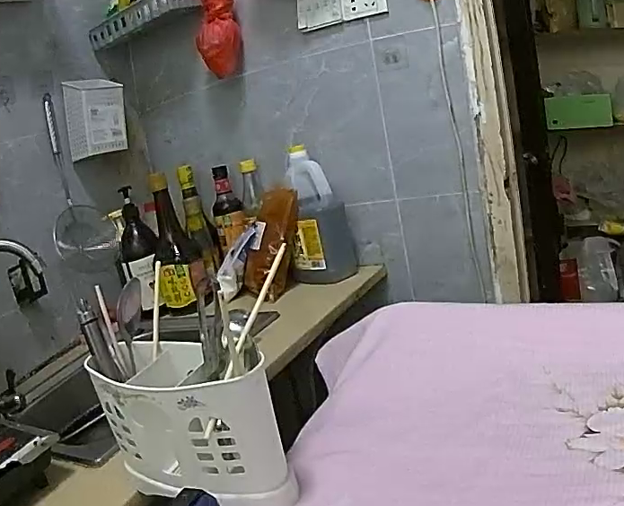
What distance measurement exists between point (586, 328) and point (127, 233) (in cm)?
85.1

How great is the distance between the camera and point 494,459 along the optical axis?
410 mm

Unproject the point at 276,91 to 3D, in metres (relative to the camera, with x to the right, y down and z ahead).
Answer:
(-0.081, -0.317, 1.053)

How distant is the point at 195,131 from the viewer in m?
1.171

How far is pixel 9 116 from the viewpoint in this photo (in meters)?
0.933

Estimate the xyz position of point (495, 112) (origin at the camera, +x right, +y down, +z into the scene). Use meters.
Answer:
(0.300, -0.248, 0.887)

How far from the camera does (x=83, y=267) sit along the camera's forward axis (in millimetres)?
1071

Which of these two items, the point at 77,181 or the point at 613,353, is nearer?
the point at 613,353

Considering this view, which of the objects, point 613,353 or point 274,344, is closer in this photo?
point 613,353

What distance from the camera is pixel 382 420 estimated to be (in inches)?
20.11

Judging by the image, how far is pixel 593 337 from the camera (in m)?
0.546

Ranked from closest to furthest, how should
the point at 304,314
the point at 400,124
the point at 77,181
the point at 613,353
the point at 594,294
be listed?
the point at 613,353, the point at 304,314, the point at 400,124, the point at 77,181, the point at 594,294

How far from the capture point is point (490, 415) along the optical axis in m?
0.473

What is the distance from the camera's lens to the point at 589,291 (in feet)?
5.543

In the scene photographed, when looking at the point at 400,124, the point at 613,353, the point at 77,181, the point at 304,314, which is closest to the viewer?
the point at 613,353

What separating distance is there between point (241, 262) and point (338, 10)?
1.628 ft

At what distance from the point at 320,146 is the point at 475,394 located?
2.118 feet

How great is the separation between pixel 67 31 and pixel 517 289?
3.535ft

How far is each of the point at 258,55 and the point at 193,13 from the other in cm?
20.1

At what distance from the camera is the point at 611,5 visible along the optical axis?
1.767 metres

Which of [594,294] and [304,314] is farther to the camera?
[594,294]

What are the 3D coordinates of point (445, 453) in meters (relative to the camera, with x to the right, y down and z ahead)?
(0.111, 0.171, 0.437)

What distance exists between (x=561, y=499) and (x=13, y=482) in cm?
52.2
